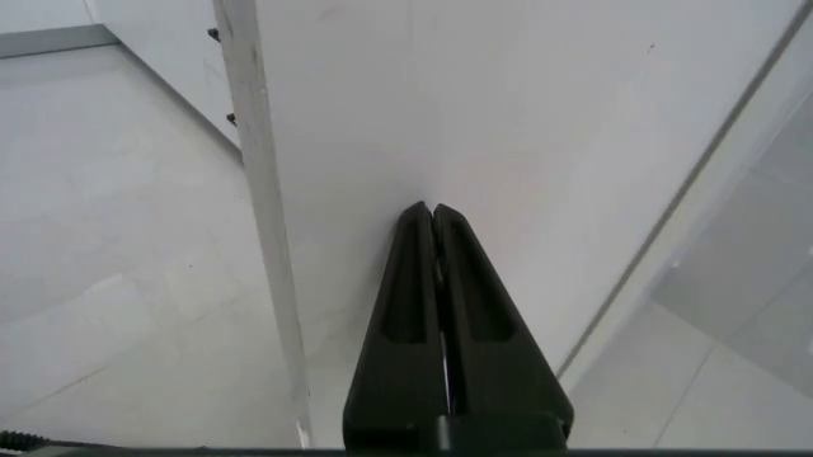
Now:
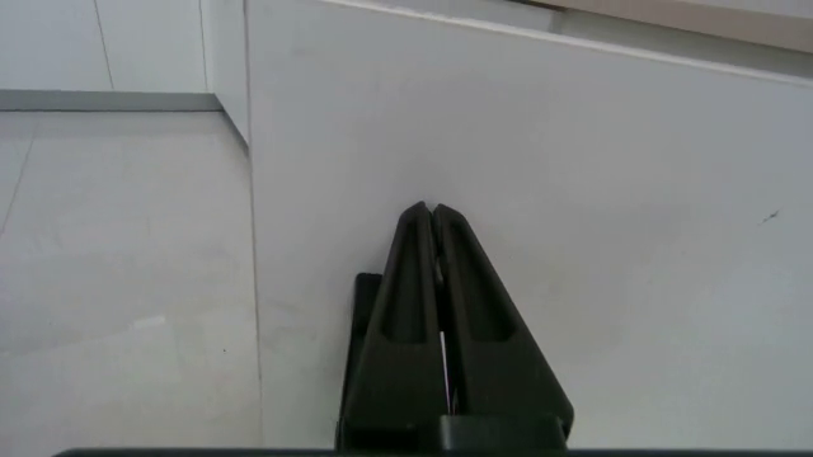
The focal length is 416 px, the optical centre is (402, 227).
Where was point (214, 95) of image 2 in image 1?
[103, 26]
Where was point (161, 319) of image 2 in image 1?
[121, 252]
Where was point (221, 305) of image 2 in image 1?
[176, 230]
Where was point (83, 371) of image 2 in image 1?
[61, 308]
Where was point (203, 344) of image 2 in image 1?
[169, 266]
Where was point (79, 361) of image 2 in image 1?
[53, 300]
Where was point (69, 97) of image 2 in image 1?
out of view
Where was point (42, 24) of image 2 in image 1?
out of view
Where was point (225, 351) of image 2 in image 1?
[191, 267]
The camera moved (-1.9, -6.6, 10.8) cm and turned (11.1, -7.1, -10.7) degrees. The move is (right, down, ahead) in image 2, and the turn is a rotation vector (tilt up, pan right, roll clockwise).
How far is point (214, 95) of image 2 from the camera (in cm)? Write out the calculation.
Same point in image 1: (103, 26)
Lens distortion: small
Corrected for the turn = (103, 26) rotated by (-11.1, 7.1, 10.7) degrees = (222, 88)
Parallax in x = 222 - 214 = 8 px, too small to triangulate
Depth ≈ 164.0 cm
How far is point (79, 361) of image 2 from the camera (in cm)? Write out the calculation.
Same point in image 1: (53, 300)
Lens distortion: small
Corrected for the turn = (53, 300) rotated by (-11.1, 7.1, 10.7) degrees = (108, 316)
Parallax in y = 316 - 361 = -45 px
Pixels from centre = 316 - 227 = 89 px
Depth = (focal length * move down - pixels from centre * move ahead) / parallax = (416 * (-6.6) - 89 * 10.8) / (-45) = (-2745.6 - 961.2) / (-45) = -3706.8 / (-45) = 82.4 cm
